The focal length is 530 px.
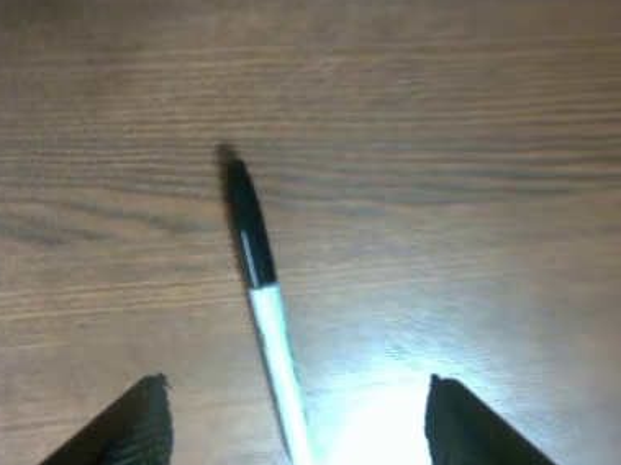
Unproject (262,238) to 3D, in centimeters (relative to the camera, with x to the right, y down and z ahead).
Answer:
(-1.9, 0.2, 20.9)

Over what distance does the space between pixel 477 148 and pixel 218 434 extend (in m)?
0.165

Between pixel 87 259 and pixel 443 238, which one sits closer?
pixel 87 259

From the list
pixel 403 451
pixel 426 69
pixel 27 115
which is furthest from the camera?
pixel 403 451

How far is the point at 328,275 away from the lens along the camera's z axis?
226 mm

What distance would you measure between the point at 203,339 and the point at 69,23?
0.135 metres

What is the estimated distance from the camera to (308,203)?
220mm

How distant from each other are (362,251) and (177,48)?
0.365 feet

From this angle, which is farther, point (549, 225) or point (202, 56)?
point (549, 225)

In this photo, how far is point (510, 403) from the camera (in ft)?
0.812

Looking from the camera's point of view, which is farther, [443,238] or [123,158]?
[443,238]

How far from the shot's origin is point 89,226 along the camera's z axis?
20.7cm

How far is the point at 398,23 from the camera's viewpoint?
0.217m

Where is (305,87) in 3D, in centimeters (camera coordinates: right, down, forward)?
(-0.2, -5.9, 21.4)

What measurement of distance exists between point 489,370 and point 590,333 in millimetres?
52

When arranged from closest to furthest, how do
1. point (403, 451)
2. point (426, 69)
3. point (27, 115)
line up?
point (27, 115)
point (426, 69)
point (403, 451)

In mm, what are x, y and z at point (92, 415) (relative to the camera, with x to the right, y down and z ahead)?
(-89, 74, 217)

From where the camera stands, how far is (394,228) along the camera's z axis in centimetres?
22.8

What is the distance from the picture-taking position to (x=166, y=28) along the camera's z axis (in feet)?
0.664

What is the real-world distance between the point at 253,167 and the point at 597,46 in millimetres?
161

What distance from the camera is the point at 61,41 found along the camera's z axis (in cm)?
19.7

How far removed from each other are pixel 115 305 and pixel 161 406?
133 millimetres

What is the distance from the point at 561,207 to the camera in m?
0.239
